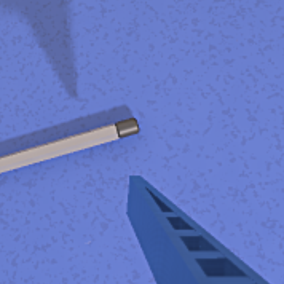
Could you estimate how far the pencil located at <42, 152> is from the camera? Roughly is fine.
20 cm

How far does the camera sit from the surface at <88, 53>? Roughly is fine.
22 cm

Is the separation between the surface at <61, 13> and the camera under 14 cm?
no

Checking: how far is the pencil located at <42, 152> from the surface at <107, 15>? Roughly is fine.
9 cm

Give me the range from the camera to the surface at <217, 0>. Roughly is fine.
23 cm

